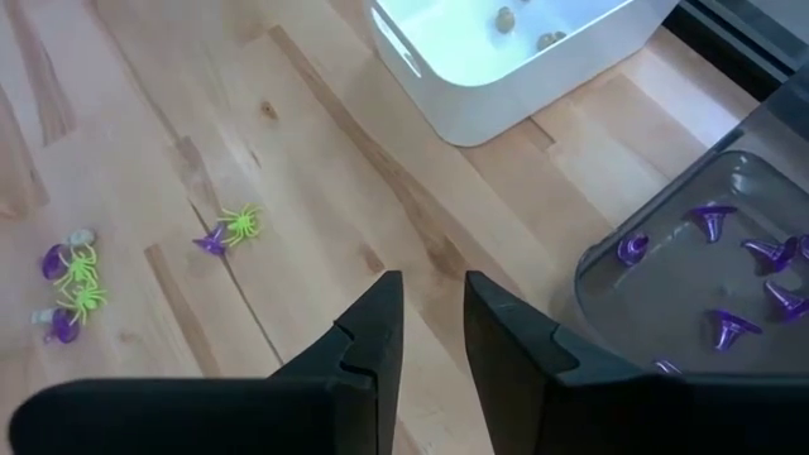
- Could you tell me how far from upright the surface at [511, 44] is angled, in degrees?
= 88
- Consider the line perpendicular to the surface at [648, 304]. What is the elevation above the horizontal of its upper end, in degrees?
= 88
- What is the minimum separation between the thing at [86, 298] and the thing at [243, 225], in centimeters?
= 9
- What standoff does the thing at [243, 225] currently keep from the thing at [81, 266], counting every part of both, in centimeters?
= 9
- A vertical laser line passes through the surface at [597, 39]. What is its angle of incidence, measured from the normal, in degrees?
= 86
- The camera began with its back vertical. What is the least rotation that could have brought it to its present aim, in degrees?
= 71
